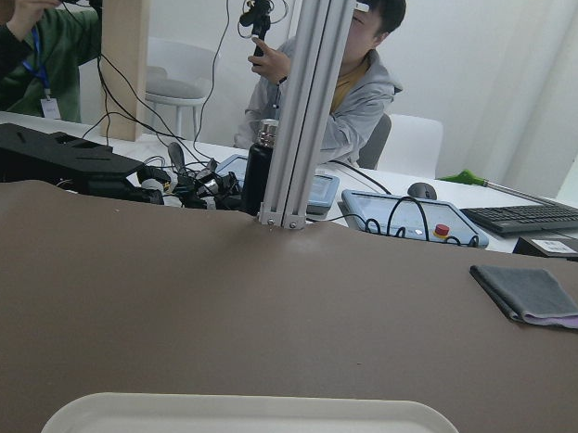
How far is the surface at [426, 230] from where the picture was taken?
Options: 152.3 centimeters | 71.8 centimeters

71.8 centimeters

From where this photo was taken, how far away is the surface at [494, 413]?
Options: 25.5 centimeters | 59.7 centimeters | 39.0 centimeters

39.0 centimeters

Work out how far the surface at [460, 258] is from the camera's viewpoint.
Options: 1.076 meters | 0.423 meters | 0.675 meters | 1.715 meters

0.675 meters

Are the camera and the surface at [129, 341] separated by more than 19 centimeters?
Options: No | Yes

Yes

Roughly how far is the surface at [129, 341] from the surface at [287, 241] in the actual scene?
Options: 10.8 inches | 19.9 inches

10.8 inches

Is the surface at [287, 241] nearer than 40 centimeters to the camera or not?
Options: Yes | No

No

